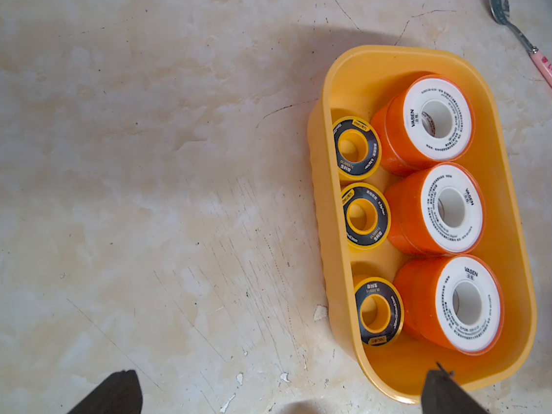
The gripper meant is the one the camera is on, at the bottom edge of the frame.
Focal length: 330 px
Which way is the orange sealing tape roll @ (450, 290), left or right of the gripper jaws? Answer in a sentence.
To bring the tool in line with the orange sealing tape roll @ (450, 290), nudge it right.
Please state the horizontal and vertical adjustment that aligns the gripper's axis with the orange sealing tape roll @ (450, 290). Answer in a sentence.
In the gripper frame, pointing the fingers straight at the orange sealing tape roll @ (450, 290) calls for a shift of 13.6 cm right and 7.7 cm down.
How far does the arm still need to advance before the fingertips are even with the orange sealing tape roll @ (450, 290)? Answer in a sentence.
Along where the gripper points, the separation between its tips and the orange sealing tape roll @ (450, 290) is 13.4 cm.
